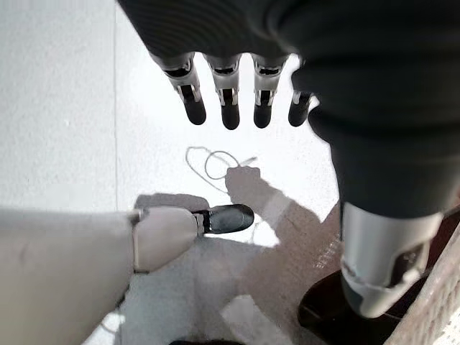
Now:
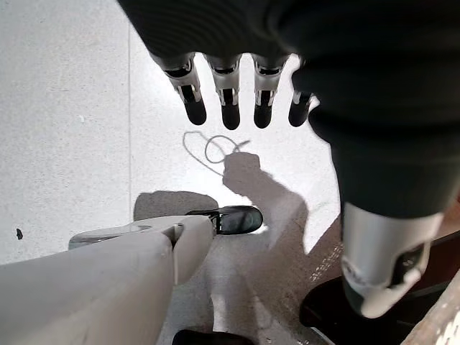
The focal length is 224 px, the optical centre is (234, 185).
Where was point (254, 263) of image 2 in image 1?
[248, 263]
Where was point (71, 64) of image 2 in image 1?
[57, 69]
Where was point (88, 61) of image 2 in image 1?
[73, 66]
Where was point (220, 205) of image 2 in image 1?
[211, 205]
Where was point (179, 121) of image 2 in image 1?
[167, 122]
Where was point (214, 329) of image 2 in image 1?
[208, 337]
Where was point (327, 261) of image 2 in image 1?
[323, 258]
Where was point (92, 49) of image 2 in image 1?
[78, 55]
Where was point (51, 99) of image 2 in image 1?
[36, 104]
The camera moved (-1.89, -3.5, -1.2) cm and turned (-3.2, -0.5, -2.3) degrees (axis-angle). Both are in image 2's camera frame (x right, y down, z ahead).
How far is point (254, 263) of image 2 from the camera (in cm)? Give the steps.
Same point in image 1: (248, 263)
Lens distortion: small
With the camera's turn undone = (248, 263) rotated by (3.2, 0.5, 2.3) degrees = (247, 250)
Parallax in y = 250 - 263 = -13 px
Pixels from centre = 250 - 185 = 65 px
Depth = (focal length × move down - pixels from centre × move ahead) / parallax = (224 × (-3.5) - 65 × (-1.2)) / (-13) = (-784 - (-78)) / (-13) = -706 / (-13) = 54.3 cm
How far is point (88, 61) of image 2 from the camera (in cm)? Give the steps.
Same point in image 1: (73, 66)
Lens distortion: small
With the camera's turn undone = (73, 66) rotated by (3.2, 0.5, 2.3) degrees = (76, 44)
Parallax in y = 44 - 61 = -17 px
Pixels from centre = 44 - 185 = -141 px
Depth = (focal length × move down - pixels from centre × move ahead) / parallax = (224 × (-3.5) - (-141) × (-1.2)) / (-17) = (-784 - 169.2) / (-17) = -953.2 / (-17) = 56.1 cm
